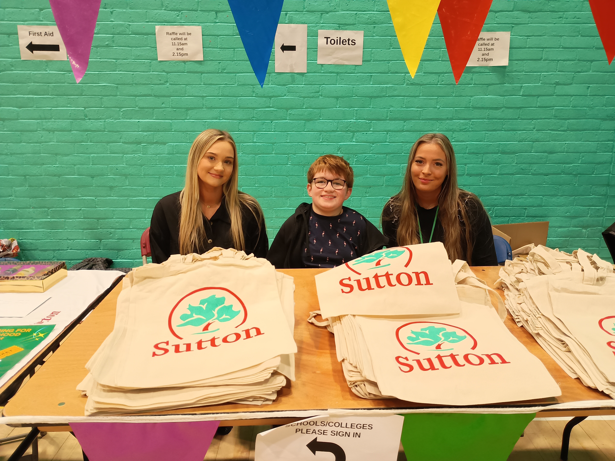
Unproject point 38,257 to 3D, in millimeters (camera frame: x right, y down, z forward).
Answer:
(-2361, 239, 3398)

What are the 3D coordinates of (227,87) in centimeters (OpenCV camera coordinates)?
(-66, -117, 318)

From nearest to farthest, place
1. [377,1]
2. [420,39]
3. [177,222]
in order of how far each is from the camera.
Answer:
[420,39]
[177,222]
[377,1]

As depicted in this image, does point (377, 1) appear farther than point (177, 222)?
Yes

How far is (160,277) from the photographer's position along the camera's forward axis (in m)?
1.13

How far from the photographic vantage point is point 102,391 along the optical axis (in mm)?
798

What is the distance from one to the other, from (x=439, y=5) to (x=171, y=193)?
96.2 inches

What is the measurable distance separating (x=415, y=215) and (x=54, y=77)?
301 cm

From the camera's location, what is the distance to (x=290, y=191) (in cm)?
340

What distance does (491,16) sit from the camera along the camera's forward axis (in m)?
3.08

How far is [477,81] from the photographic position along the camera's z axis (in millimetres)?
3223

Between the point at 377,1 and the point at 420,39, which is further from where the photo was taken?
the point at 377,1

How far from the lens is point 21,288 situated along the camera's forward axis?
4.69 feet

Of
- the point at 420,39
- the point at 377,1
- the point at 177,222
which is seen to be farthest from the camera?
the point at 377,1

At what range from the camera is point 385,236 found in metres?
2.02

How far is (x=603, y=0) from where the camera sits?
1799mm

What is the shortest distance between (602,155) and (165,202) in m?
3.63

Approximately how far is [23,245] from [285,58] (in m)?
2.76

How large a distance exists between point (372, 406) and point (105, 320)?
83 cm

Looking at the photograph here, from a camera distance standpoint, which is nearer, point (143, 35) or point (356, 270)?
point (356, 270)

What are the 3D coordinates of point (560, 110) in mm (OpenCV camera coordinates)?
(2157, -1023, 3309)

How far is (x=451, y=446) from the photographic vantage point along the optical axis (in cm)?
84

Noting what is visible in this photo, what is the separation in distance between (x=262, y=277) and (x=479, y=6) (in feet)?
5.24
